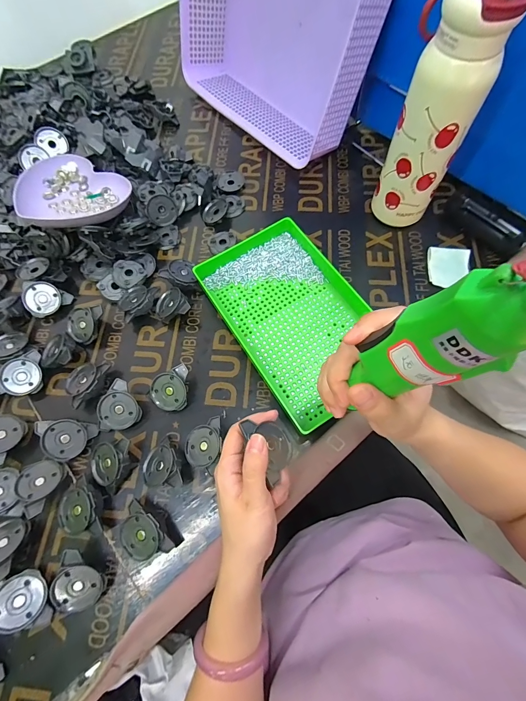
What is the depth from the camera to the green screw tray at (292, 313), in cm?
40.4
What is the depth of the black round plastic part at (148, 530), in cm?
31.7
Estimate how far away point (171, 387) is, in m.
0.364
